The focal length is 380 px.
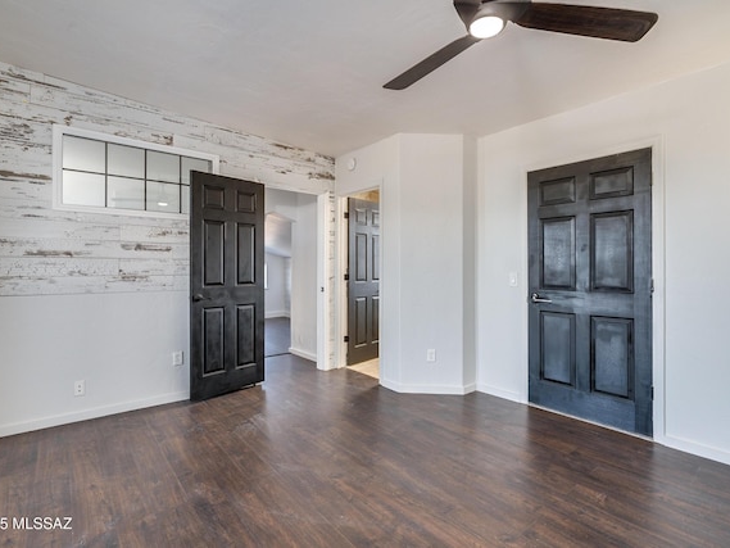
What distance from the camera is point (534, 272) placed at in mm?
3394

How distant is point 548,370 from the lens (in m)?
3.31

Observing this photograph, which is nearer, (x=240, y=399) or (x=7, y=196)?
(x=7, y=196)

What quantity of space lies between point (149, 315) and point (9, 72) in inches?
78.9

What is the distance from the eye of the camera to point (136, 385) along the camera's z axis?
3.29 meters

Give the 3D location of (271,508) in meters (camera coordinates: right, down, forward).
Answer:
(-0.48, 1.21, 1.97)

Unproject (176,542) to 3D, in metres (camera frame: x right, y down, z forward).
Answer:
(-0.85, 1.21, 1.73)

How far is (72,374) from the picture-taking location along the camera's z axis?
9.83 ft

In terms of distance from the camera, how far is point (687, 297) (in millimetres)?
2566

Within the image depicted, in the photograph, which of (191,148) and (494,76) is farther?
(191,148)

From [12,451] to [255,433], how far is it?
1535 millimetres

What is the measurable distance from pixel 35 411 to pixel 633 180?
4.77 metres

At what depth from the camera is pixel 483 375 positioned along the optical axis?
12.5ft

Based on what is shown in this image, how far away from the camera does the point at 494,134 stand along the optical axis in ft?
12.2

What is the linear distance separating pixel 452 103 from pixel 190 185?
2.37 m

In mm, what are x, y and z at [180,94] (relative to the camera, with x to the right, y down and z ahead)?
(-1471, -1434, 3057)

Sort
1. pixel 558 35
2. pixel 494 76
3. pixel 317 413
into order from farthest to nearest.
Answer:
1. pixel 317 413
2. pixel 494 76
3. pixel 558 35

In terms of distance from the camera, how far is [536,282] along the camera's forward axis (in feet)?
11.1

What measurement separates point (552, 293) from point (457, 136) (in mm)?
1743

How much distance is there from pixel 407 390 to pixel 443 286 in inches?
43.2

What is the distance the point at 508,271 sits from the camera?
361cm

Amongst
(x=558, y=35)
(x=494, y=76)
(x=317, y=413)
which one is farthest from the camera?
(x=317, y=413)

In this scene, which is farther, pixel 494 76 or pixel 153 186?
pixel 153 186
